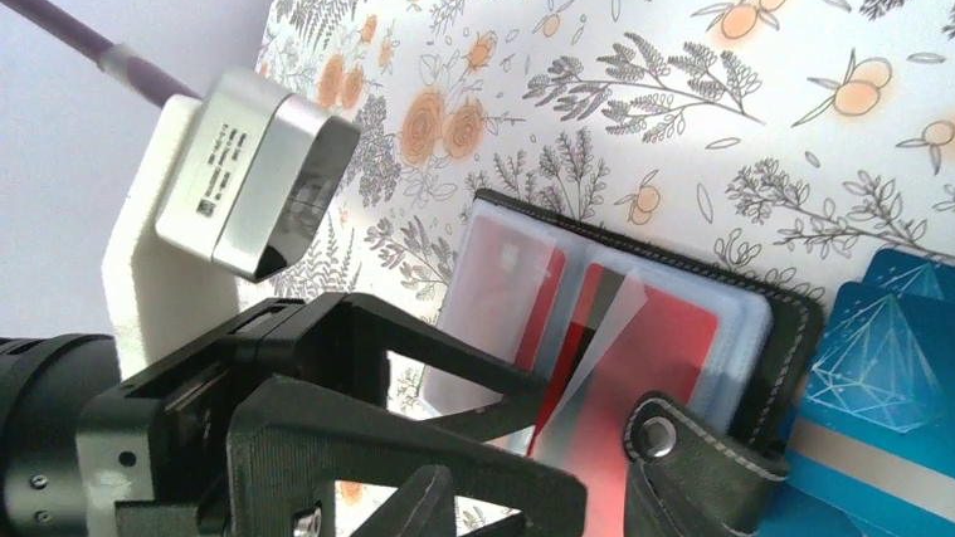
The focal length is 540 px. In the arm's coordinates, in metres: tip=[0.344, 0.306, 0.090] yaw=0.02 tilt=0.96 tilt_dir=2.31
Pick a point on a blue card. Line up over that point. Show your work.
Blue card: at (927, 440)
Spot straight below the gripper: (700, 470)
Offset right in the image ≈ 0.044 m
Offset up in the image ≈ 0.007 m
Image right, in the arm's axes = (cos(yaw), sin(yaw)) = (cos(0.02), sin(0.02)) = (1.000, 0.020)
Image up, in the arm's axes = (-sin(yaw), cos(yaw)) = (-0.020, 1.000)
Move = offset right · image right + offset up · image up = 0.044 · (1.000, 0.020) + 0.007 · (-0.020, 1.000) = (0.044, 0.008) m
New position = tip + move = (0.344, 0.306) + (0.044, 0.008) = (0.388, 0.314) m
Distance to move = √(0.044² + 0.008²) = 0.045 m
Lined up before moving (within 0.02 m)? 0.045 ≥ 0.02, so no
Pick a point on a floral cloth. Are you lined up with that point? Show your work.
Floral cloth: at (783, 132)
Spot straight below the gripper: (700, 470)
Offset right in the image ≈ 0.022 m
Offset up in the image ≈ 0.092 m
Image right, in the arm's axes = (cos(yaw), sin(yaw)) = (cos(0.02), sin(0.02)) = (1.000, 0.020)
Image up, in the arm's axes = (-sin(yaw), cos(yaw)) = (-0.020, 1.000)
Move = offset right · image right + offset up · image up = 0.022 · (1.000, 0.020) + 0.092 · (-0.020, 1.000) = (0.020, 0.092) m
New position = tip + move = (0.344, 0.306) + (0.020, 0.092) = (0.364, 0.398) m
Distance to move = √(0.020² + 0.092²) = 0.094 m
Lined up (within 0.02 m)? 0.094 ≥ 0.02, so no
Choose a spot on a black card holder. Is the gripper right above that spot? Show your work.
Black card holder: at (798, 321)
Spot straight below the gripper: (700, 470)
Offset right in the image ≈ 0.021 m
Offset up in the image ≈ 0.037 m
Image right, in the arm's axes = (cos(yaw), sin(yaw)) = (cos(0.02), sin(0.02)) = (1.000, 0.020)
Image up, in the arm's axes = (-sin(yaw), cos(yaw)) = (-0.020, 1.000)
Move = offset right · image right + offset up · image up = 0.021 · (1.000, 0.020) + 0.037 · (-0.020, 1.000) = (0.020, 0.037) m
New position = tip + move = (0.344, 0.306) + (0.020, 0.037) = (0.364, 0.343) m
Distance to move = √(0.020² + 0.037²) = 0.042 m
Lined up (within 0.02 m)? 0.042 ≥ 0.02, so no
